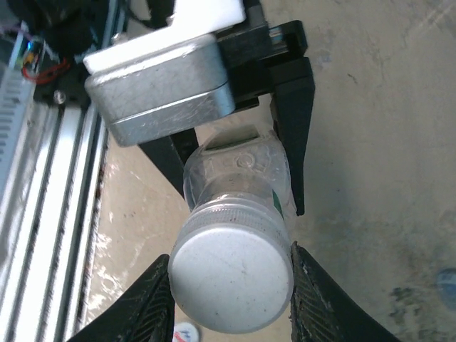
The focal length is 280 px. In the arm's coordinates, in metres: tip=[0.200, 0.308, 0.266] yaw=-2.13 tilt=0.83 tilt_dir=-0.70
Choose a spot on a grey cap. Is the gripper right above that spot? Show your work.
Grey cap: pixel (231, 279)
Going straight down, the gripper lands at: (232, 264)
Offset right in the picture ≈ -0.003 m
Offset up in the picture ≈ -0.005 m
Picture right, in the arm's axes = (cos(yaw), sin(yaw)) = (cos(-2.13), sin(-2.13)) = (-0.531, -0.848)
Picture up, in the arm's axes = (-sin(yaw), cos(yaw)) = (0.848, -0.531)
Move = offset right · picture right + offset up · picture up = -0.003 · (-0.531, -0.848) + (-0.005) · (0.848, -0.531) = (-0.003, 0.005) m
Goal = tip + move = (0.200, 0.308) + (-0.003, 0.005) = (0.197, 0.313) m
Distance to move = √((-0.003)² + 0.005²) = 0.006 m
Lined up (within 0.02 m)? 0.006 < 0.02, so yes
